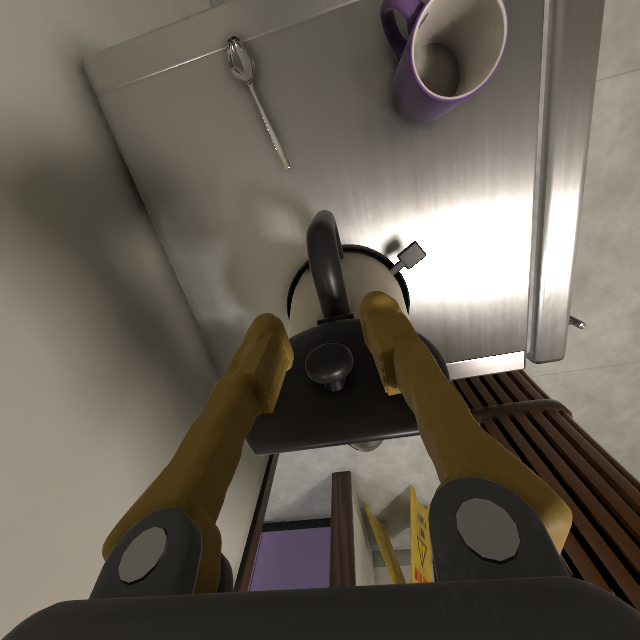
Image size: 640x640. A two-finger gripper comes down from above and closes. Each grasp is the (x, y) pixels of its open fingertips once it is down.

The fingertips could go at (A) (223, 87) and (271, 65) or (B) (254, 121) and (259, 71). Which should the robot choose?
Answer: A

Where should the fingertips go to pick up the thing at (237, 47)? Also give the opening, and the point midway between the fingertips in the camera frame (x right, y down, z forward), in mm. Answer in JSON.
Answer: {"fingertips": [[247, 103], [267, 92]], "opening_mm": 27, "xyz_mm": [-75, -264, 336]}

